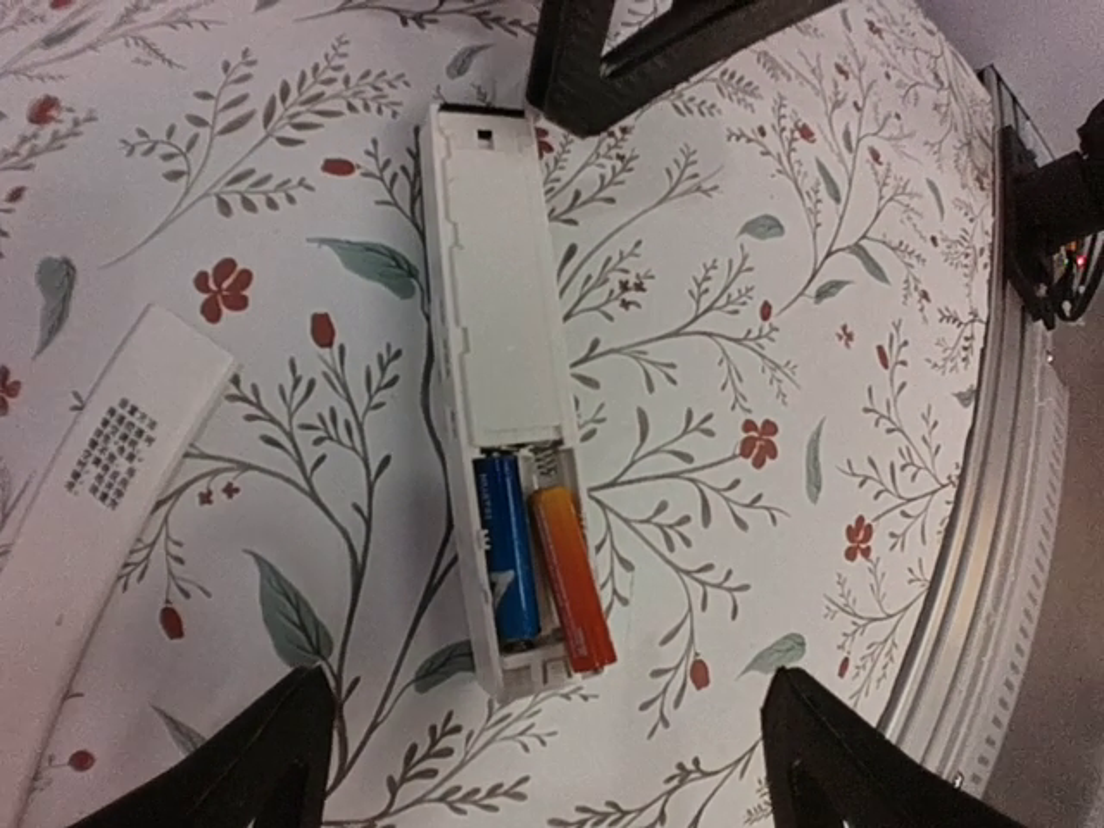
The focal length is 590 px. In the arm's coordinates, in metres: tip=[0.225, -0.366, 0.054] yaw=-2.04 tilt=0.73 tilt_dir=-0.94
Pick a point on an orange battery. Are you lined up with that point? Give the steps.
Orange battery: at (583, 625)
Where the gripper would land, going straight down: (494, 669)
Offset right in the picture ≈ 0.017 m
Offset up in the picture ≈ 0.011 m
Picture right, in the arm's axes = (cos(yaw), sin(yaw)) = (cos(-2.04), sin(-2.04)) = (-0.452, -0.892)
Picture up, in the arm's axes = (-sin(yaw), cos(yaw)) = (0.892, -0.452)
Move = offset right × picture right + offset up × picture up = 0.017 × (-0.452, -0.892) + 0.011 × (0.892, -0.452) = (0.002, -0.020) m
New position = tip + move = (0.225, -0.366) + (0.002, -0.020) = (0.227, -0.386) m
Length of the move = √(0.002² + (-0.020)²) = 0.02010 m
Lined up (within 0.02 m)? 0.02010 ≥ 0.02, so no
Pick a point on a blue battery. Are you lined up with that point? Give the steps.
Blue battery: at (504, 513)
Where the gripper would land, going straight down: (494, 669)
Offset right in the picture ≈ 0.002 m
Offset up in the picture ≈ 0.036 m
Picture right, in the arm's axes = (cos(yaw), sin(yaw)) = (cos(-2.04), sin(-2.04)) = (-0.452, -0.892)
Picture up, in the arm's axes = (-sin(yaw), cos(yaw)) = (0.892, -0.452)
Move = offset right × picture right + offset up × picture up = 0.002 × (-0.452, -0.892) + 0.036 × (0.892, -0.452) = (0.031, -0.018) m
New position = tip + move = (0.225, -0.366) + (0.031, -0.018) = (0.256, -0.384) m
Length of the move = √(0.031² + (-0.018)²) = 0.036 m
Lined up (within 0.02 m)? 0.036 ≥ 0.02, so no
